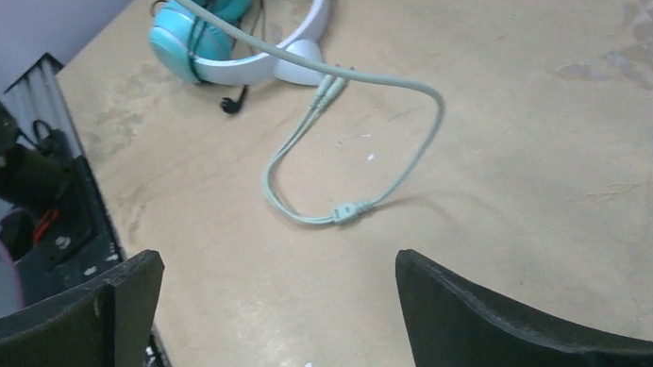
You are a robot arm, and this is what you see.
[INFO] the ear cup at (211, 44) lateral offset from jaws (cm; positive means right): -6.6
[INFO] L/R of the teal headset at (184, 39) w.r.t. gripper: left
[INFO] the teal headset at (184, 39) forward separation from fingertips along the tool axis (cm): 29.2
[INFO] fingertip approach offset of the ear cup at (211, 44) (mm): 294
